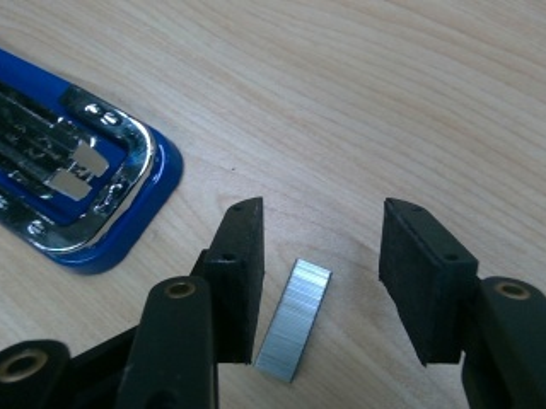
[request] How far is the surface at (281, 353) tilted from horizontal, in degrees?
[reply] 1
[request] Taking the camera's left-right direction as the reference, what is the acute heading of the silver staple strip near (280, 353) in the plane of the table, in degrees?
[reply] 67
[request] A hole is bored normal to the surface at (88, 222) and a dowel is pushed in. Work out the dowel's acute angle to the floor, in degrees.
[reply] 86
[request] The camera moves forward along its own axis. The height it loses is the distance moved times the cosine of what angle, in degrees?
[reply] 19
